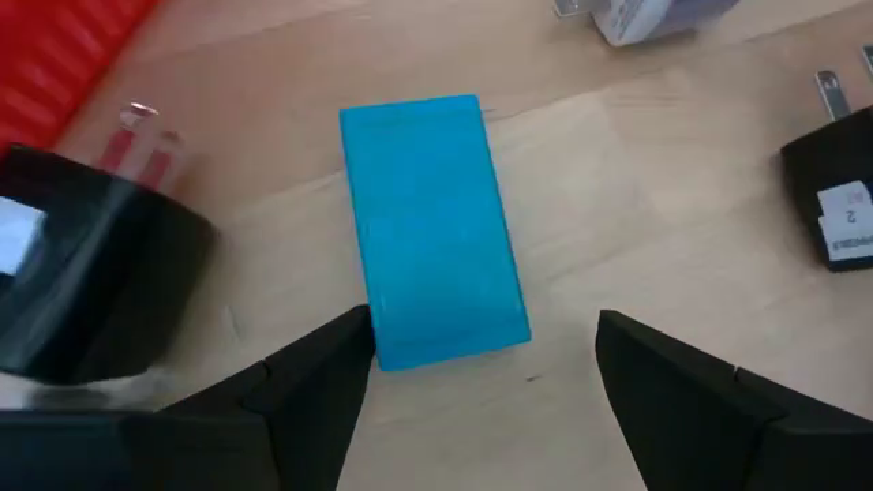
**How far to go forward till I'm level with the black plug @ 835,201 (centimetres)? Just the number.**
2.1

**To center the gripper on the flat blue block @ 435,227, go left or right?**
left

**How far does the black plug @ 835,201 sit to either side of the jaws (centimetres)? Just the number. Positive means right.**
9.8

